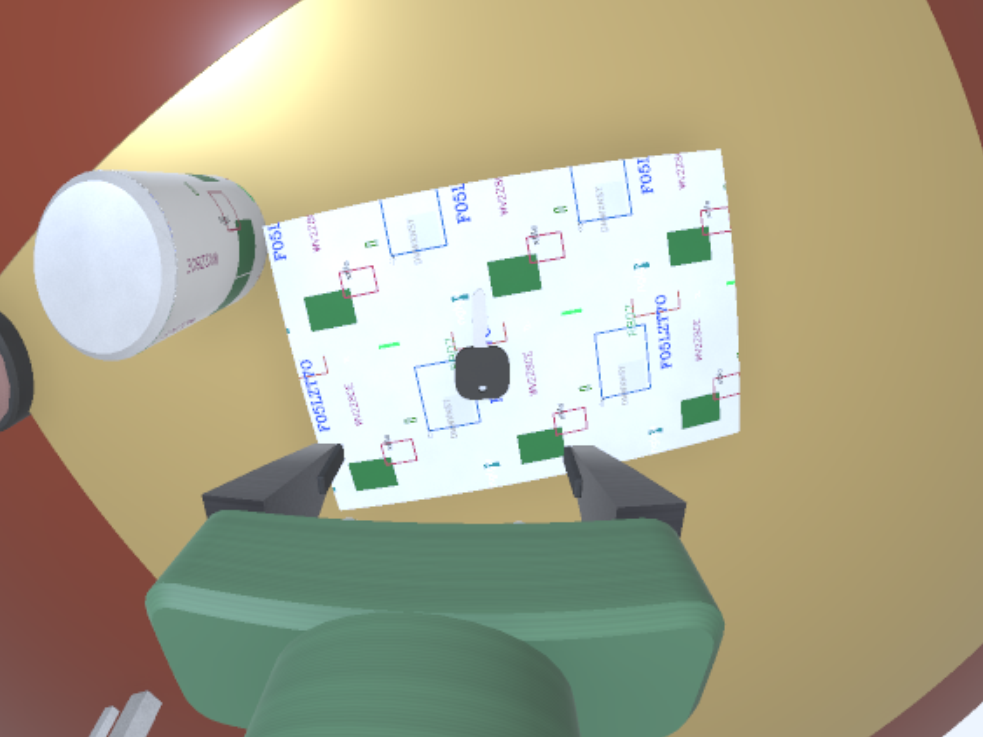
Query: Up or down, and how much, to bring the fingers in line with the can seen at column 144, row 257 in the wrist camera picture? A rough figure will do.
Result: 7 centimeters up
Query: Approach-axis distance from fingertips to the key seen at column 481, row 360, please. A rough figure will do.
Result: 10 centimeters
Query: Would the book seen at column 563, row 309 remain out ahead of the end effector after it moves 5 centimeters forward?
Result: yes
Query: left or right for the book seen at column 563, row 309
Result: right
